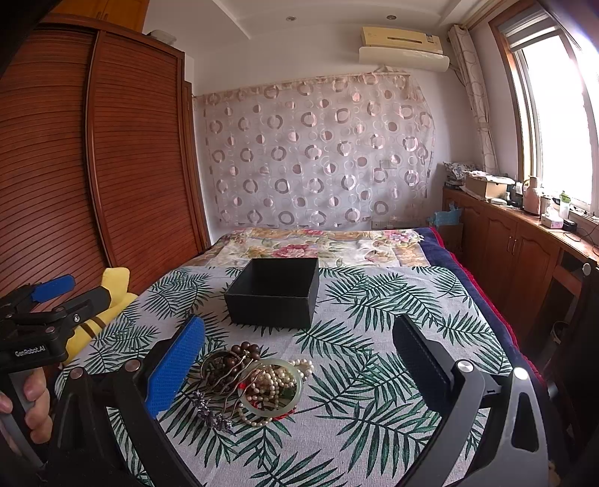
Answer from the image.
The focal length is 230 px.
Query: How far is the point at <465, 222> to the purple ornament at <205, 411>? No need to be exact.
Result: 80 in.
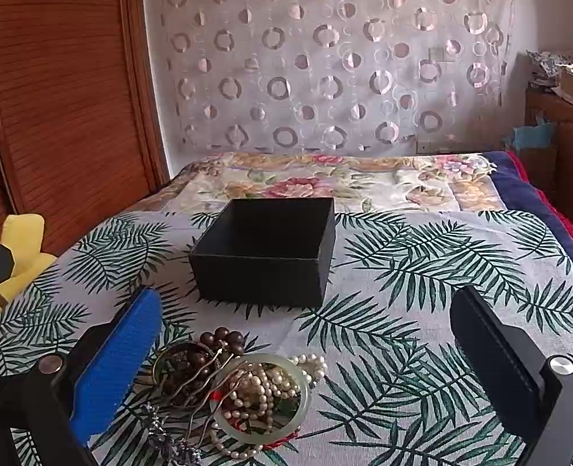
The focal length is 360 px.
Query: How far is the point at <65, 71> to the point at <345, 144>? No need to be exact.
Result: 67 in.
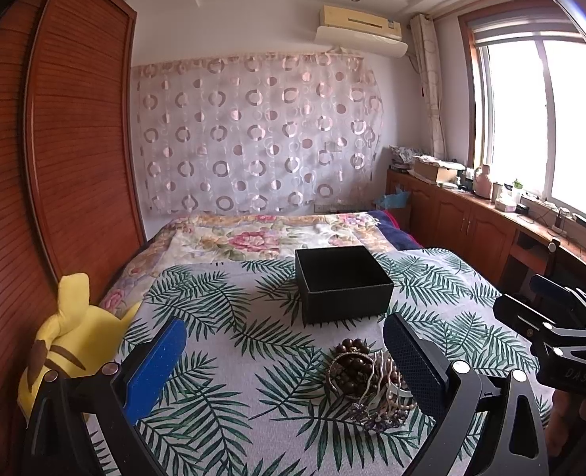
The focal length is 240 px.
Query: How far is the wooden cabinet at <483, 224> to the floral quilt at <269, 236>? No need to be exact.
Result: 52 in.
